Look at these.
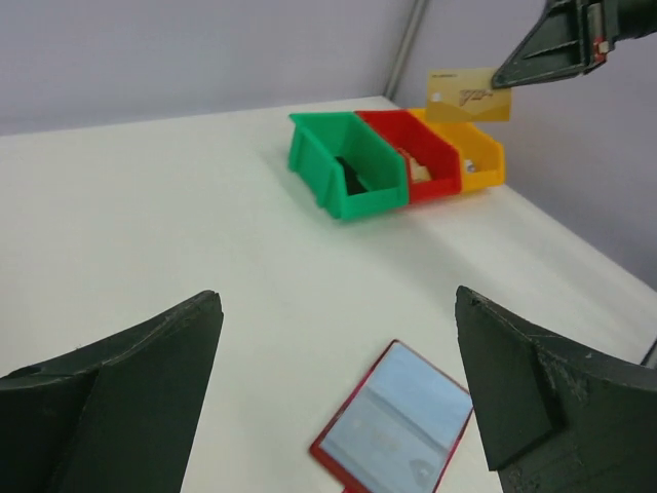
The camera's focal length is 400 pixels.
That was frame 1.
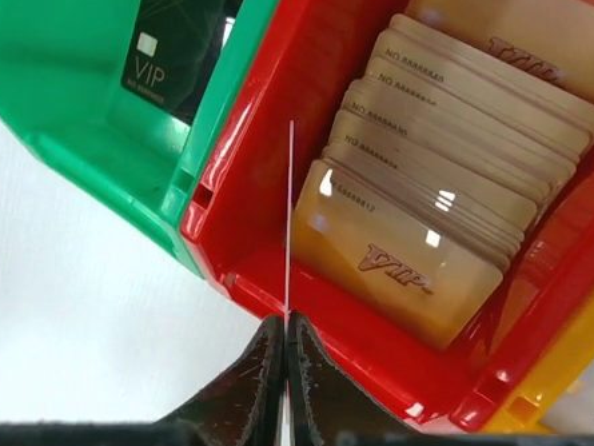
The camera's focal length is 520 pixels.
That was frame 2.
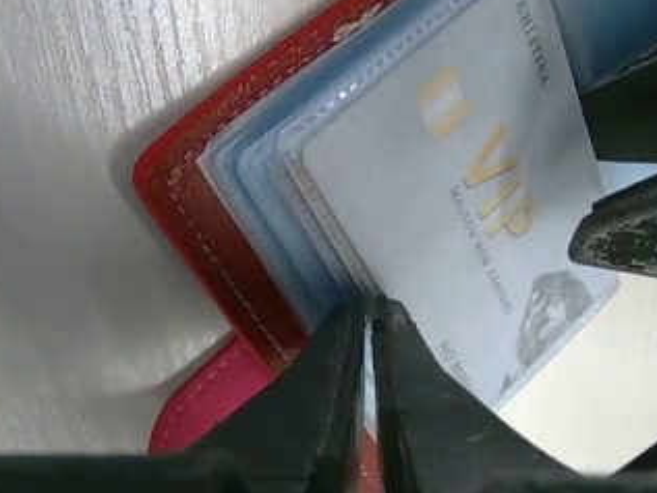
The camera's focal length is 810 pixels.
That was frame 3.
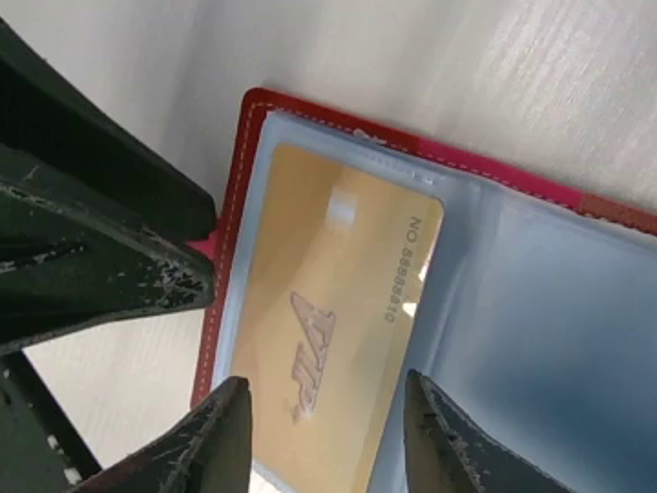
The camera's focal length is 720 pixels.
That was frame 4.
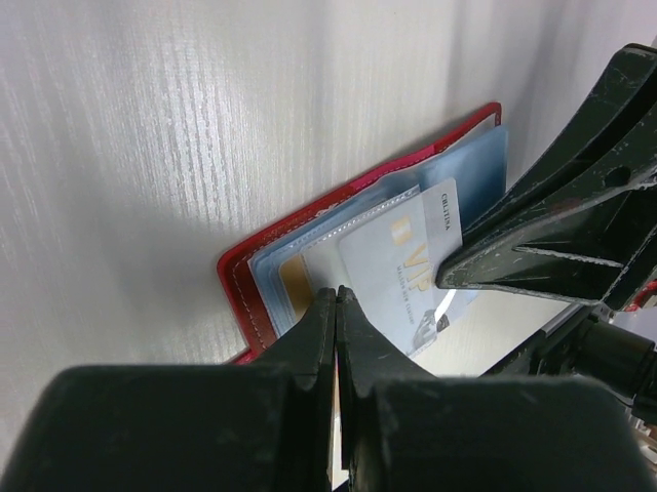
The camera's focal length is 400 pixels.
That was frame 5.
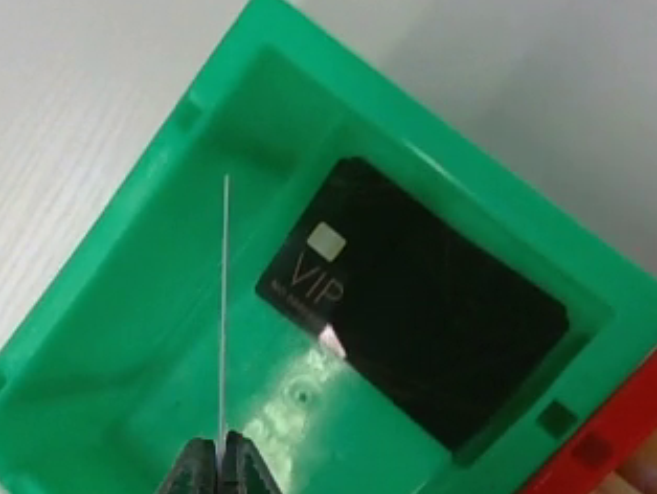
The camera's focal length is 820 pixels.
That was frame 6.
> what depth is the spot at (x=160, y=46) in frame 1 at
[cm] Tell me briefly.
I'd say 59.1 centimeters.
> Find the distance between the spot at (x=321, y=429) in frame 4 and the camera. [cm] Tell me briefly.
Approximately 18.0 centimeters.
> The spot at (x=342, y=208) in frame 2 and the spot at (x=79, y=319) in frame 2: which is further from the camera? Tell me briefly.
The spot at (x=79, y=319) in frame 2 is more distant.
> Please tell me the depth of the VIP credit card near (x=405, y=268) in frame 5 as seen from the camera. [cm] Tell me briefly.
It's about 16.9 centimeters away.
